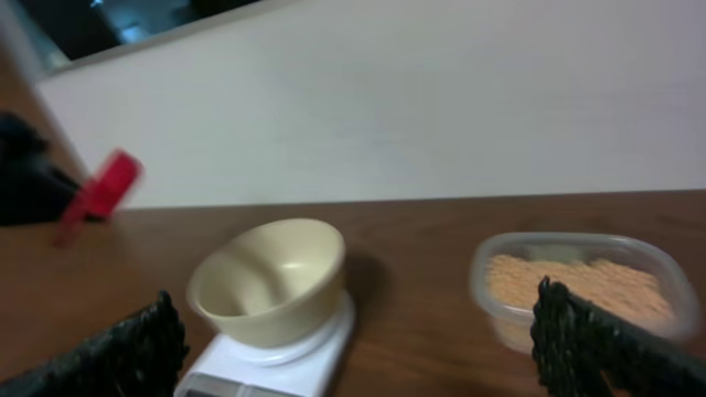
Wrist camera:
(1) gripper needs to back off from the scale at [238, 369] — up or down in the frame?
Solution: Up.
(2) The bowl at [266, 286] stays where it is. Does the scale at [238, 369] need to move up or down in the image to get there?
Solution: Up.
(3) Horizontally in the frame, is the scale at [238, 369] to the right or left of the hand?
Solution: Left.
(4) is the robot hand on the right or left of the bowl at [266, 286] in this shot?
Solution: Right.
